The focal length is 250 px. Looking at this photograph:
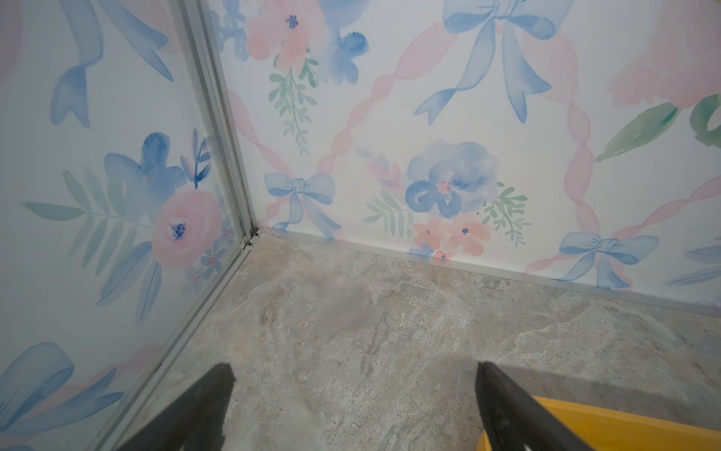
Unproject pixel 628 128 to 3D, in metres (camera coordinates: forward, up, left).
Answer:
(0.343, 0.126, -0.370)

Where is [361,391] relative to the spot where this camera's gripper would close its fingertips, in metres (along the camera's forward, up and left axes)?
(0.217, -0.140, -0.006)

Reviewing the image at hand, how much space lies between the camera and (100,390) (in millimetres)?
307

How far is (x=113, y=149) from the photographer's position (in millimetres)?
295

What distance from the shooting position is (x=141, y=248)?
13.31 inches

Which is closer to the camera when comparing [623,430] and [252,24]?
[623,430]

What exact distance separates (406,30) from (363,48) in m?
0.060

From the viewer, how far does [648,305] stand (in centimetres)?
45.3

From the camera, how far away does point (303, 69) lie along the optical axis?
1.235ft

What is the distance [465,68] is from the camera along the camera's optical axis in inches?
13.37

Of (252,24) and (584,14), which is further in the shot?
(252,24)

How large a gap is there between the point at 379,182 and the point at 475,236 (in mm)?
206

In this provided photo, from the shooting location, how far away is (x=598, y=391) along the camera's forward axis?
0.329 m

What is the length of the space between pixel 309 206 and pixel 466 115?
0.315 m

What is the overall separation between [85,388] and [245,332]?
17.5cm

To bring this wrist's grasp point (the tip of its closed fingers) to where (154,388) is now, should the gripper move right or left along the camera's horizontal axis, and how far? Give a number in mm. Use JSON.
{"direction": "left", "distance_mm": 247}

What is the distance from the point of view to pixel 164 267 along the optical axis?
375 millimetres

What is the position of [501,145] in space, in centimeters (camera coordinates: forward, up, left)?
(38.9, 11.8, -22.4)

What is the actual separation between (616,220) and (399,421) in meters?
0.449

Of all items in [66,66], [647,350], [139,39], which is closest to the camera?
[66,66]

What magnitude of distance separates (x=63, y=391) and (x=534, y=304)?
0.648 meters

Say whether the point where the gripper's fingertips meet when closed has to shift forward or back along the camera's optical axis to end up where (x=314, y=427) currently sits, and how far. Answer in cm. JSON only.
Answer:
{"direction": "forward", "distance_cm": 18.8}

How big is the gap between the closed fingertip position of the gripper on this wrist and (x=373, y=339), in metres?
0.283

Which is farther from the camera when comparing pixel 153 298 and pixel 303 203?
pixel 303 203

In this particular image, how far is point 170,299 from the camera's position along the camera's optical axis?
1.279ft

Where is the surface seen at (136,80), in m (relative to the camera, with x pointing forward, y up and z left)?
(0.311, 0.170, 0.272)

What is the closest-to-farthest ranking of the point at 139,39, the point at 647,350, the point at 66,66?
1. the point at 66,66
2. the point at 139,39
3. the point at 647,350
